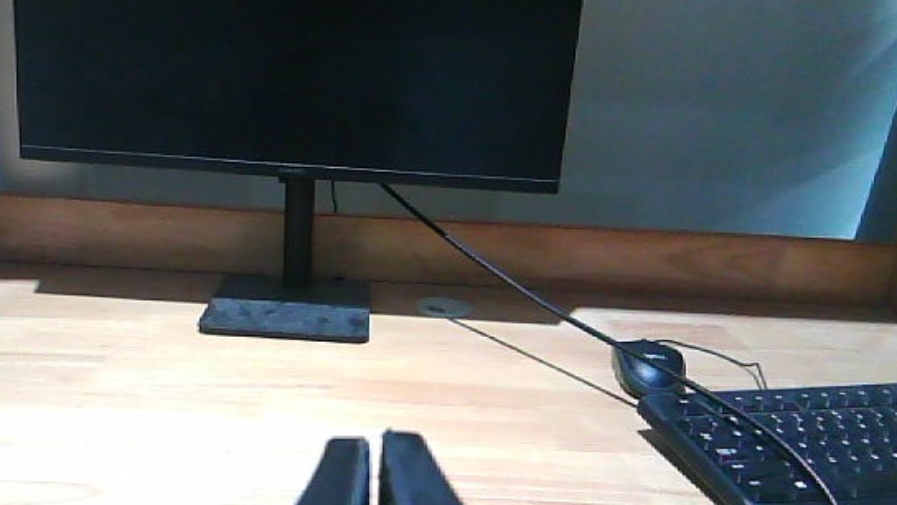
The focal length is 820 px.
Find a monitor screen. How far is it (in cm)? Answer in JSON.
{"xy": [292, 45], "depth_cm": 79.9}
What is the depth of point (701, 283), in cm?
103.5
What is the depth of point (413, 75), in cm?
79.6
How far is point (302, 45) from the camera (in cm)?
79.9
